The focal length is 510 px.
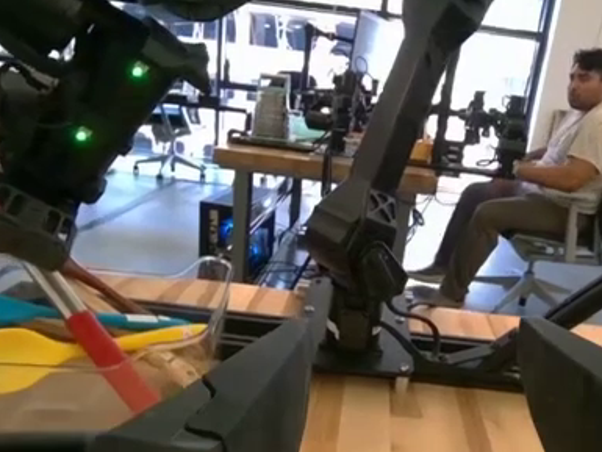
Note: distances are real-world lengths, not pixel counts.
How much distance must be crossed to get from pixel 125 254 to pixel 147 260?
5.75 inches

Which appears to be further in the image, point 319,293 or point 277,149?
point 277,149

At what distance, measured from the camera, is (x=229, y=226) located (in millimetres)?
2452

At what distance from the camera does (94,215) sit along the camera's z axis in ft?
11.830

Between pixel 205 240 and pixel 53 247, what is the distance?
2.209m

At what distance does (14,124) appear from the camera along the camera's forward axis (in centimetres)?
34.2

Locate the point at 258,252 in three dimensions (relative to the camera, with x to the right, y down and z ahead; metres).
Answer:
(-0.190, 0.128, 2.450)

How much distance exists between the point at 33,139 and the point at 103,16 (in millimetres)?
89

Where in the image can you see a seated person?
[557,169]

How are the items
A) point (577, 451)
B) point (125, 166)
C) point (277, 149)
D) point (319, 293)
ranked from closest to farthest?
point (577, 451)
point (319, 293)
point (277, 149)
point (125, 166)

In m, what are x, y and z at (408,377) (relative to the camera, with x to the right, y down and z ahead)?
(0.107, 0.150, 0.483)

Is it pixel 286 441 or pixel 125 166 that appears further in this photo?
pixel 125 166

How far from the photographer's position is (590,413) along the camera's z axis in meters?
0.071

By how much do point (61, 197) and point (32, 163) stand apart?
0.027m

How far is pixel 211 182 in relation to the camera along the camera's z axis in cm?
438.9

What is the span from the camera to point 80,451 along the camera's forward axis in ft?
0.120

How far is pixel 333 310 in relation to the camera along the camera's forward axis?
513 mm

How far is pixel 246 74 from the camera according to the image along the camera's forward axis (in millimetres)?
4055
